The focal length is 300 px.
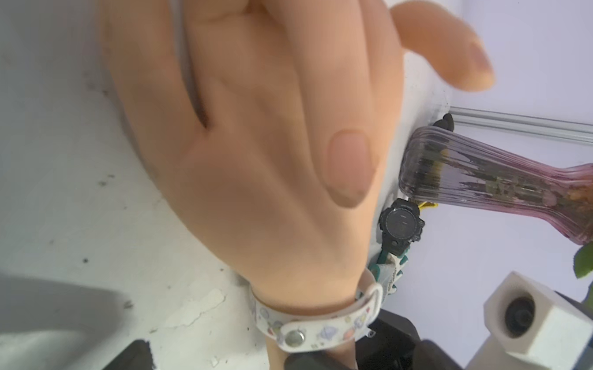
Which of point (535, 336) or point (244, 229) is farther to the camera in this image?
point (535, 336)

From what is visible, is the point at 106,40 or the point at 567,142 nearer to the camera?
the point at 106,40

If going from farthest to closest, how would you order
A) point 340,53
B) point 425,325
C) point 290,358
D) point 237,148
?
point 425,325 > point 290,358 > point 237,148 > point 340,53

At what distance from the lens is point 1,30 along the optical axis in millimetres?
57

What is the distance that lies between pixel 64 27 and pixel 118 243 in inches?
2.23

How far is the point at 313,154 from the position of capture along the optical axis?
0.073 meters

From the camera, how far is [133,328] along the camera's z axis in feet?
0.337

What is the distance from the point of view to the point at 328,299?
12.4cm

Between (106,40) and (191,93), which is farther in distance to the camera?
(191,93)

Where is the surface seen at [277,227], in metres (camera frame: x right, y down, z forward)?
(-0.007, 0.013, 0.099)

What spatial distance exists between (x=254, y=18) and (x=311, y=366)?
128 mm

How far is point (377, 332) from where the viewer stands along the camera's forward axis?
0.620 feet

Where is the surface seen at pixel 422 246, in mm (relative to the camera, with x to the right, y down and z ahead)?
(307, 141, 741)

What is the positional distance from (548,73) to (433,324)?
0.545 meters

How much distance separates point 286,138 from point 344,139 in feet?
0.087

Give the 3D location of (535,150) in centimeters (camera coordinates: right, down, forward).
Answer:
(56.9, -7.7, 73.3)

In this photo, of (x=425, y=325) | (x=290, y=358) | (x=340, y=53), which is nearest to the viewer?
(x=340, y=53)

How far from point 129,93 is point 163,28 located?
0.019 metres

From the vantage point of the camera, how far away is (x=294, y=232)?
0.335 feet

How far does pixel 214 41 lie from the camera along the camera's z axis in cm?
8.3

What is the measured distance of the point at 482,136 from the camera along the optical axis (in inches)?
31.15

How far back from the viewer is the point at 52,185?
71 mm

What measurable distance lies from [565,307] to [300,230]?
0.436 feet
